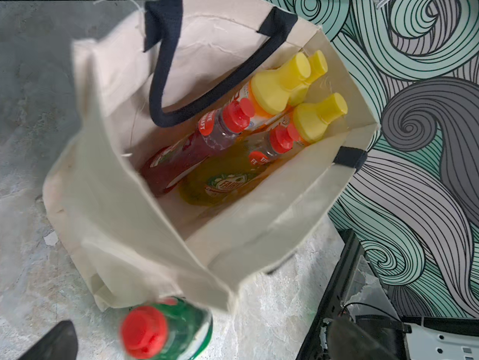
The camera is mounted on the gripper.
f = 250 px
Q: If the image were mistakenly rotated 180 degrees, which side of centre would the shopping bag seen at (158,46) land on, left or right?
A: Right.
Q: If the image were mistakenly rotated a full 360 degrees, which side of centre would the shopping bag seen at (158,46) land on, left or right?
A: Left.
